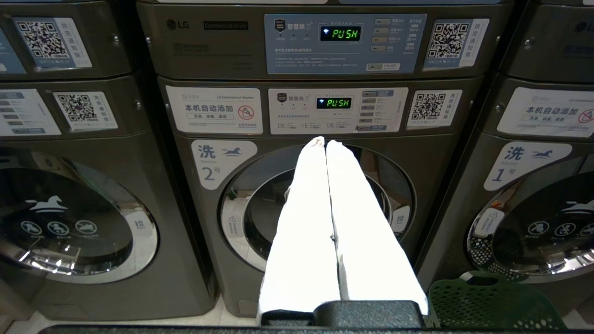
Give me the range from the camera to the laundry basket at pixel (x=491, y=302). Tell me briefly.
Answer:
I'd say 41.2 in.
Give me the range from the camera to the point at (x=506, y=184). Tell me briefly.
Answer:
I'd say 29.8 in.
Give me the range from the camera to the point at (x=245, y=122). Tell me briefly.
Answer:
I'd say 25.3 in.
